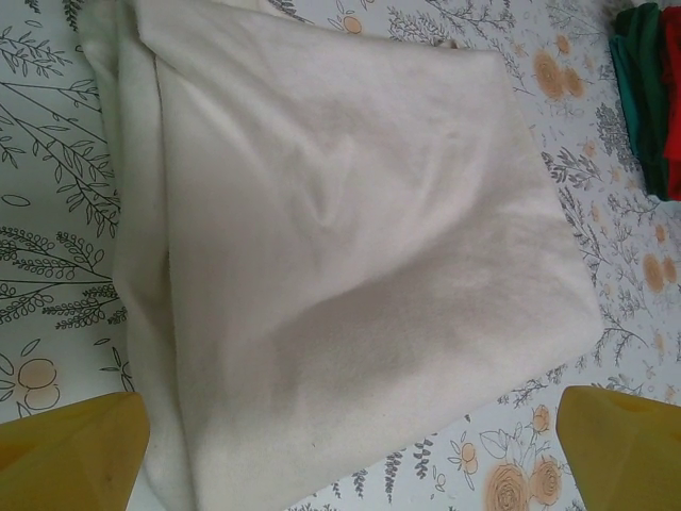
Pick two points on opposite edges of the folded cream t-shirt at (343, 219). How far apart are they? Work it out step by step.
Actual size ≈ 19.0 cm
Opposite edges: (311, 27), (383, 456)
Size in the image = √((383 − 311)² + (456 − 27)²) = 435 px
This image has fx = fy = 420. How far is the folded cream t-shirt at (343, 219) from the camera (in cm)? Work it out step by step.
Distance from the camera = focal length × actual size / size in the image = 420 × 19.0 / 435 = 18.3 cm
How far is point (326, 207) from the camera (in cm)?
18.8
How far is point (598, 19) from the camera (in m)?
0.45
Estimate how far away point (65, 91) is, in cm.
16.0
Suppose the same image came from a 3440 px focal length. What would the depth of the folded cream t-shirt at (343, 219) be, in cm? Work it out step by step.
Distance from the camera = focal length × actual size / size in the image = 3440 × 19.0 / 435 = 150.3 cm
